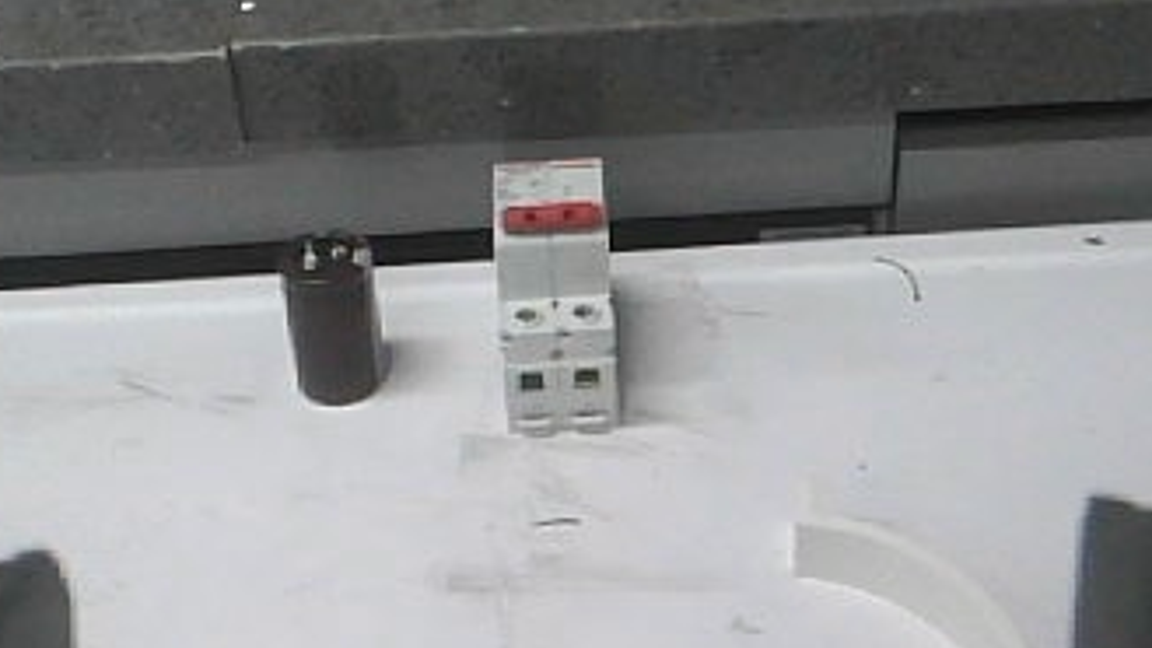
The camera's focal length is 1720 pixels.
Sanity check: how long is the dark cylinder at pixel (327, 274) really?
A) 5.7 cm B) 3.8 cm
A) 5.7 cm
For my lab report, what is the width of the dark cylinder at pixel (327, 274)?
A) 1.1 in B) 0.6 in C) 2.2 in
A) 1.1 in
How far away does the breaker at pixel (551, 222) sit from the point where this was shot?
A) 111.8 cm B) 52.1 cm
B) 52.1 cm
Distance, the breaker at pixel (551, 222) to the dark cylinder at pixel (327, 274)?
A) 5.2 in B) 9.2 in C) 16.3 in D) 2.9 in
D) 2.9 in
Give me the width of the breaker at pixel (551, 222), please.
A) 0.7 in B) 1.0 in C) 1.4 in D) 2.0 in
C) 1.4 in
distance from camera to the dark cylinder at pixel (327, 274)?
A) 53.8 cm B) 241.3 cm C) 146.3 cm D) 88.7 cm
A) 53.8 cm
